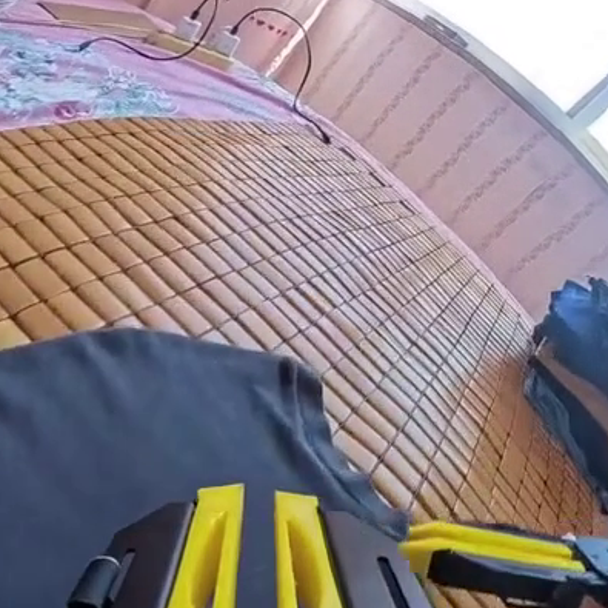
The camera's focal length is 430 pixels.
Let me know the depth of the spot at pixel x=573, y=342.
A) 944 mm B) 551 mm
B
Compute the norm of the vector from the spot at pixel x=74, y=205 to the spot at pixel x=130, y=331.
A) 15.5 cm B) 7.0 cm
A
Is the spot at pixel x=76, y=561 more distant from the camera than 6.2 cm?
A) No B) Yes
B
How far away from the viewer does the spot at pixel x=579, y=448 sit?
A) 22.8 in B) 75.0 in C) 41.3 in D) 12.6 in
A
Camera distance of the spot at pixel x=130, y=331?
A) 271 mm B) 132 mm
A
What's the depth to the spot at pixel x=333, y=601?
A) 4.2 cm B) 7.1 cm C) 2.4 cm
B
